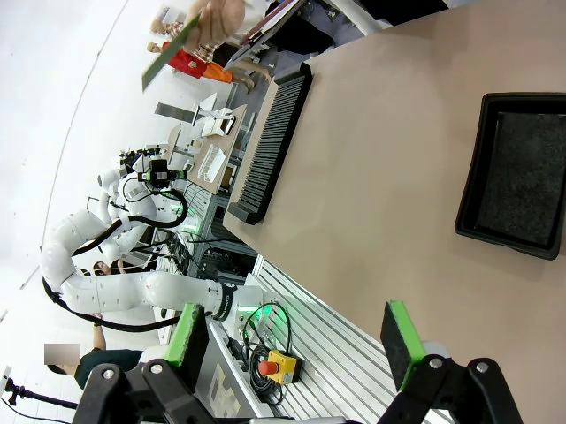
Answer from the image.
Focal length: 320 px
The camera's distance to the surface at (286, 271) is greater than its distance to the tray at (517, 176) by 0.408 m.
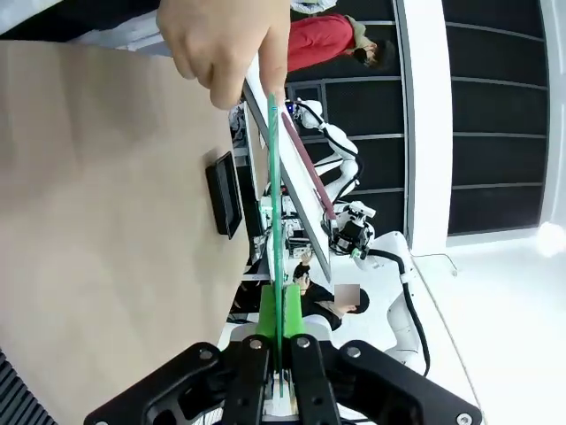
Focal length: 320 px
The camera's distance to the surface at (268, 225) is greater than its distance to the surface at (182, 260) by 1.511 m.
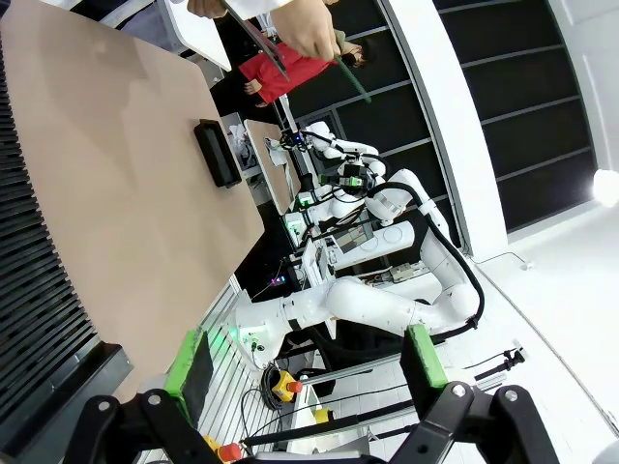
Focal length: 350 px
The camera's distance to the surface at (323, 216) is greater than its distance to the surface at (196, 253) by 1.462 m.
